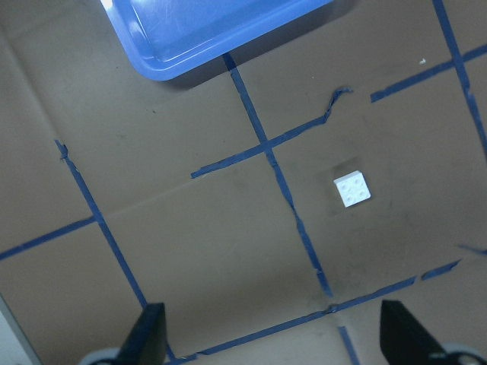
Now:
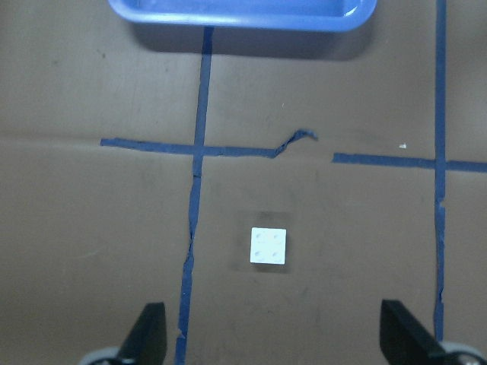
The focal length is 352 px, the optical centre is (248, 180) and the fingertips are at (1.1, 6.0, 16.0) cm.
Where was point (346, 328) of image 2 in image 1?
[429, 214]
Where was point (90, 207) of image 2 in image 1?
[212, 223]
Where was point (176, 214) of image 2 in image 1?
[273, 198]
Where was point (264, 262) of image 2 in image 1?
[356, 202]
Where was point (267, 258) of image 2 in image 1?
[357, 199]
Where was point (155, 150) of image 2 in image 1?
[234, 161]
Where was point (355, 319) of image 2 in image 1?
[434, 205]
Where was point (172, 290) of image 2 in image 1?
[297, 247]
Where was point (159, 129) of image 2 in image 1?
[228, 145]
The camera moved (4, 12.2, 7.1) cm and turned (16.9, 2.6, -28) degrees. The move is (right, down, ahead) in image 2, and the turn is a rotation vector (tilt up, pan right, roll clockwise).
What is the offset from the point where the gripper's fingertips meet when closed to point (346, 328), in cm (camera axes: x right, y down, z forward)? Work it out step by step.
Match in image 1: (429, 214)
Lens distortion: small
Without the rotation = (429, 214) rotated by (-16.9, -2.6, 28) degrees = (362, 407)
Parallax in y = 407 - 328 = 79 px
Pixels from centre = 407 - 180 = 227 px
Depth = (focal length * move down - pixels from centre * move ahead) / parallax = (352 * 12.2 - 227 * 7.1) / 79 = (4294.4 - 1611.7) / 79 = 2682.7 / 79 = 34.0 cm
Right of the camera = (x - centre x) * depth / focal length = (346 - 248) * 34.0 / 352 = 9.5 cm
Down from the camera = (y - centre y) * depth / focal length = (328 - 180) * 34.0 / 352 = 14.3 cm
From the fingertips = (right, down, depth) - fingertips = (9.5, 14.3, 34.0) - (1.1, 6.0, 16.0) = (8.4, 8.3, 18.0) cm
Between the fingers? no
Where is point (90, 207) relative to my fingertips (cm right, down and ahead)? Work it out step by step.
Match in image 1: (212, 223)
Lens distortion: small
Without the rotation = (212, 223) rotated by (-16.9, -2.6, 28) degrees = (149, 303)
Parallax in y = 303 - 207 = 96 px
Pixels from centre = 303 - 180 = 123 px
Depth = (focal length * move down - pixels from centre * move ahead) / parallax = (352 * 12.2 - 123 * 7.1) / 96 = (4294.4 - 873.3) / 96 = 3421.1 / 96 = 35.6 cm
Right of the camera = (x - centre x) * depth / focal length = (90 - 248) * 35.6 / 352 = -16.0 cm
Down from the camera = (y - centre y) * depth / focal length = (207 - 180) * 35.6 / 352 = 2.7 cm
From the fingertips = (right, down, depth) - fingertips = (-16.0, 2.7, 35.6) - (1.1, 6.0, 16.0) = (-17.1, -3.3, 19.6) cm
Between the fingers? no
